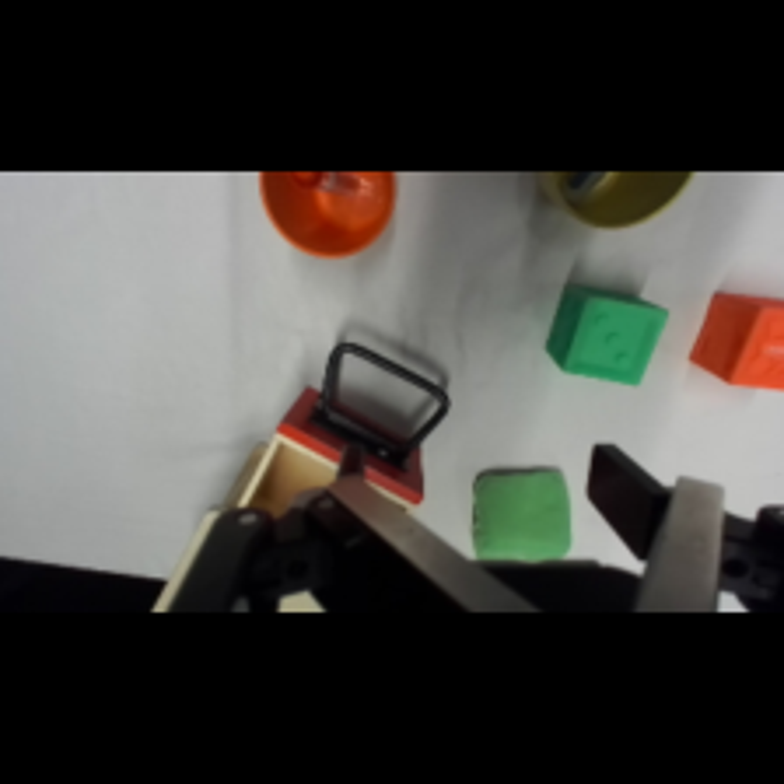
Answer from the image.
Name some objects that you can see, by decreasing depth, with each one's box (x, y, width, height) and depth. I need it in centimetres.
- green sponge: [472, 472, 98, 92], 37.3 cm
- orange bowl: [259, 172, 137, 87], 31.8 cm
- green block: [546, 287, 122, 98], 29.1 cm
- orange block: [690, 294, 94, 94], 28.6 cm
- olive yellow bowl: [539, 172, 154, 56], 27.8 cm

